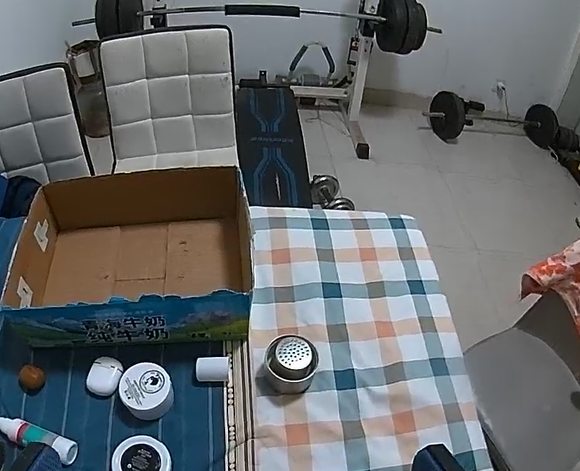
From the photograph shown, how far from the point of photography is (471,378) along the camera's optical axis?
0.900 m

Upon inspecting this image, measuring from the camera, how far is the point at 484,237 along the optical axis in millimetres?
1863

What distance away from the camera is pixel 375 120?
2.425 m

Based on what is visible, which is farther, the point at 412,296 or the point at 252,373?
the point at 412,296

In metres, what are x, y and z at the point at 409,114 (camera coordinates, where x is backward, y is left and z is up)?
(-2.532, -0.724, 0.750)

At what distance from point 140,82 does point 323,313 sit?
36.78 inches

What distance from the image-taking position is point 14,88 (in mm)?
971

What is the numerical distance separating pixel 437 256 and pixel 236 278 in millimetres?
1282

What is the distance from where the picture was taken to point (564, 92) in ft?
8.126

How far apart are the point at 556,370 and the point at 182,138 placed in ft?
4.109

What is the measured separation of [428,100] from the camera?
2548 millimetres

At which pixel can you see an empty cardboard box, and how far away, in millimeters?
(137,261), 658 millimeters

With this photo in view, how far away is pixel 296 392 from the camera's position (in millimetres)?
533

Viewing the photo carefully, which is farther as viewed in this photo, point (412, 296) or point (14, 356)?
point (412, 296)

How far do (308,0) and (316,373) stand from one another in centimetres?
207.5

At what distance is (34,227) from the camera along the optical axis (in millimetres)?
591

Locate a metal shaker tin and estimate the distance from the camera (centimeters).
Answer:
(291, 364), 51.6 centimeters

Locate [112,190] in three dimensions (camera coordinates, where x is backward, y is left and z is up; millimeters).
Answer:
(-657, 276, 79)

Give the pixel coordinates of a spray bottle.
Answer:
(32,433)

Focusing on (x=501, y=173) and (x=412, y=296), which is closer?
(x=412, y=296)
